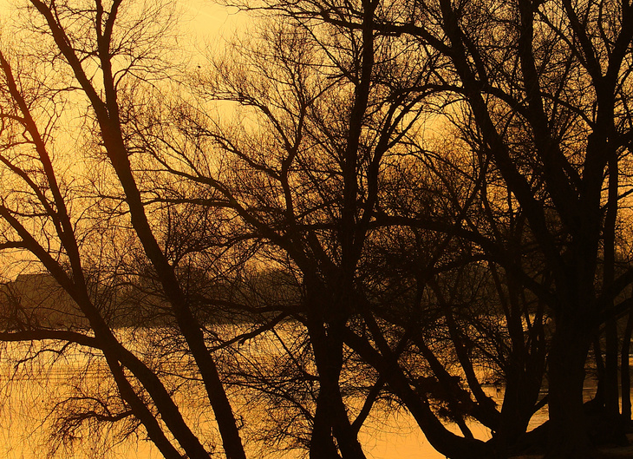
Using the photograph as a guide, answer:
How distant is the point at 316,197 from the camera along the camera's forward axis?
55.0 feet

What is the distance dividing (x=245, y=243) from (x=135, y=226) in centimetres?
187

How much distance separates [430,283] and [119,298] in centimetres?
548

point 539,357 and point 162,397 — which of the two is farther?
point 539,357

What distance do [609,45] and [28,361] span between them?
1294 cm

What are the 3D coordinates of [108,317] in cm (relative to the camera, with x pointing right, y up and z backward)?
(-331, -138, -1638)

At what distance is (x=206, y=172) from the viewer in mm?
17534

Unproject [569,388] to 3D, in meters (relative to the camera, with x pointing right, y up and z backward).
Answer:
(5.41, -3.38, -21.26)

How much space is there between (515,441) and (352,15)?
12.2 metres

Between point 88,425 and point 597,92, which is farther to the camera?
point 597,92

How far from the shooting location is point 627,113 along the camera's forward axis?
20.5m

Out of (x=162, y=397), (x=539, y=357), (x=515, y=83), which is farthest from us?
(x=539, y=357)

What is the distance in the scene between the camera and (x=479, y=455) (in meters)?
22.8

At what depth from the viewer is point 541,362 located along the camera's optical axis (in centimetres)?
2346

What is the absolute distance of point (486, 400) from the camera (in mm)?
24662

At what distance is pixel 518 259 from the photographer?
64.2ft

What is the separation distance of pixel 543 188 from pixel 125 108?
382 inches

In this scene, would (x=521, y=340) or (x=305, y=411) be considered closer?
(x=305, y=411)

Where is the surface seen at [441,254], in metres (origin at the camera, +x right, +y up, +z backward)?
(2.32, -0.46, -18.42)

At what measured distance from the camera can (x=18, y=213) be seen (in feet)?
50.2

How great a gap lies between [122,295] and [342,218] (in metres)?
3.88

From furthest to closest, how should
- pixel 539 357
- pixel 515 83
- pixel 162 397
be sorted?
1. pixel 539 357
2. pixel 515 83
3. pixel 162 397

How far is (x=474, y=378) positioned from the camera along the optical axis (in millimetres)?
23346
